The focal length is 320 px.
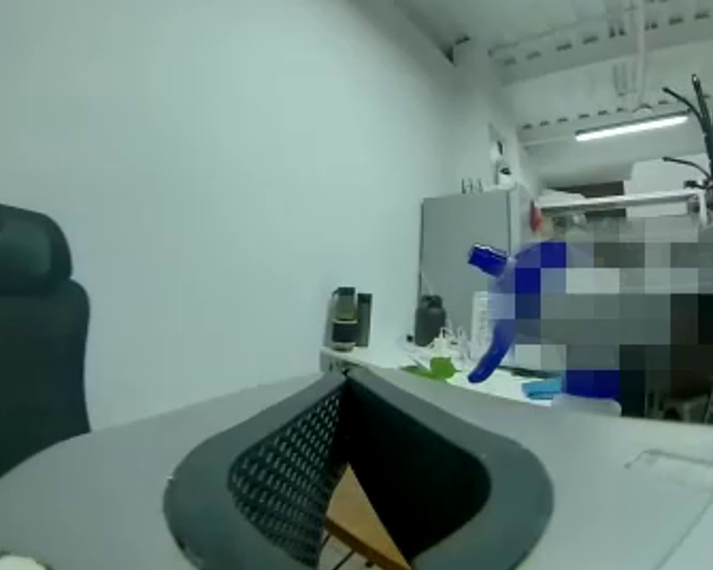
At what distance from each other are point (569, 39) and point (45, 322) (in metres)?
3.343

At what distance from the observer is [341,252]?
52.49 inches

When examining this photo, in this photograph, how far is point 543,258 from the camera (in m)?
0.165

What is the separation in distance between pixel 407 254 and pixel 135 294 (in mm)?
1294

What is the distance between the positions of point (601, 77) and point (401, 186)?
2545 millimetres

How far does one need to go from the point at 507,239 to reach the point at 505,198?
19.8 cm

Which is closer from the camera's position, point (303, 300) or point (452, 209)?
point (303, 300)

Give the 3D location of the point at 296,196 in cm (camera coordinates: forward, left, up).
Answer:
(112.7, 21.8, 31.9)

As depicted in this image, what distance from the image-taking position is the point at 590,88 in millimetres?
2415

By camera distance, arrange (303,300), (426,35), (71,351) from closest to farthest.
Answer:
(71,351)
(303,300)
(426,35)

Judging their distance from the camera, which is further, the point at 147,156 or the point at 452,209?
the point at 452,209

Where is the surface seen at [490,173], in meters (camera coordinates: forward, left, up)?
(2.015, -0.926, 0.722)

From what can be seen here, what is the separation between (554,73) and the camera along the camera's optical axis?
2.052 meters

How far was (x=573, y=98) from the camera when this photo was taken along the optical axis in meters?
2.680

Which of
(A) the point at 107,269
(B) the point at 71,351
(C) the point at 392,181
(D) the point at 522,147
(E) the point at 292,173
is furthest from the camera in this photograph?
(D) the point at 522,147

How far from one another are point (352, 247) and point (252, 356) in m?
0.604

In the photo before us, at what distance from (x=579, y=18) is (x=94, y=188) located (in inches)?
117.38

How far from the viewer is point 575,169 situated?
11.544 feet

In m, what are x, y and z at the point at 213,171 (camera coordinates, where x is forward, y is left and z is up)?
(0.876, 0.437, 0.334)

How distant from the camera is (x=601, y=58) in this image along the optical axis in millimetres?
1769

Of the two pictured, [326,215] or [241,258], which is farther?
[326,215]

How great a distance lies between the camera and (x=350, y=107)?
4.207 feet

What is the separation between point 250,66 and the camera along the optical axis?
0.897 metres
